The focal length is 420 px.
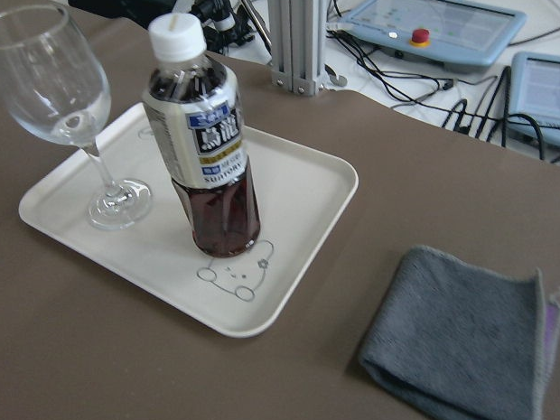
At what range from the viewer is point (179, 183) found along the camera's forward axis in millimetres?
319

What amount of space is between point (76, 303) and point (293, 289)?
0.633 feet

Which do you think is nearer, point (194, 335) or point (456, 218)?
point (194, 335)

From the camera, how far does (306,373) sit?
1.046 feet

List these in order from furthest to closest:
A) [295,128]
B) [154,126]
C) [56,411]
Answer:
1. [295,128]
2. [56,411]
3. [154,126]

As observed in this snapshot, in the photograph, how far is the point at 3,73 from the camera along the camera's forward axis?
0.934 ft

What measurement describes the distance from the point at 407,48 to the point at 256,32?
30.2cm

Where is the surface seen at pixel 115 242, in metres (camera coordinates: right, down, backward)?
(-0.161, 0.032, -0.408)

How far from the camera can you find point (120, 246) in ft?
1.328

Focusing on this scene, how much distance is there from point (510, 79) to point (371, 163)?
0.375 metres

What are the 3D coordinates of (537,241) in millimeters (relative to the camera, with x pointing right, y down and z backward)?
(234, 29, -378)

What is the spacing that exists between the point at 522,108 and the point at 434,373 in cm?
46.7

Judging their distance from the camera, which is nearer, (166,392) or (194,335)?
(166,392)

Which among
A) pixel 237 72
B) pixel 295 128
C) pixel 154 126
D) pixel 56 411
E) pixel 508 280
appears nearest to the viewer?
pixel 154 126

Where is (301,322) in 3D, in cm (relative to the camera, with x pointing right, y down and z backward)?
(1.7, 9.2, -34.5)

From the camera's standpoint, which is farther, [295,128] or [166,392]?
[295,128]

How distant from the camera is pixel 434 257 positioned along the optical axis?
0.359 m

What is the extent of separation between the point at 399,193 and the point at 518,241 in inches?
4.49

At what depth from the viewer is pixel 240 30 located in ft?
2.562

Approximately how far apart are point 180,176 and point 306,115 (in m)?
0.246

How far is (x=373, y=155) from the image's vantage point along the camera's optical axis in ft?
1.508

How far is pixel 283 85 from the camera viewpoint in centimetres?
54.1

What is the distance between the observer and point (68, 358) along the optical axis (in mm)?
340
